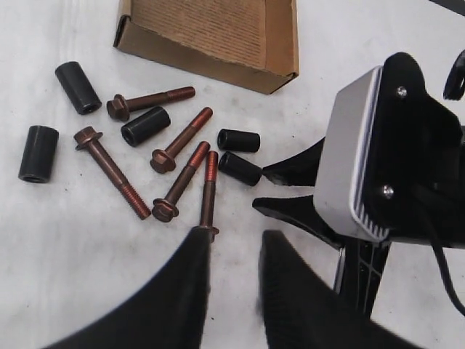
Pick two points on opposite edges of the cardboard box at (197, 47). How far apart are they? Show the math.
True size ≈ 15.8 cm
Edges: (114, 47), (298, 47)
Size in pixels = 298 − 114 = 184 px
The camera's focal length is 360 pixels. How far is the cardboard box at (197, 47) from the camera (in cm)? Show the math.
Depth = focal length × true size ÷ size in pixels = 360 × 15.8 ÷ 184 = 30.9 cm
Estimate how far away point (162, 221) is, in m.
0.254
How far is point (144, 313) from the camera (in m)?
0.069
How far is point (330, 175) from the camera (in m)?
0.156
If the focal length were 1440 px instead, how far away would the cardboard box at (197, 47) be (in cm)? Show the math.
Depth = focal length × true size ÷ size in pixels = 1440 × 15.8 ÷ 184 = 123.7 cm
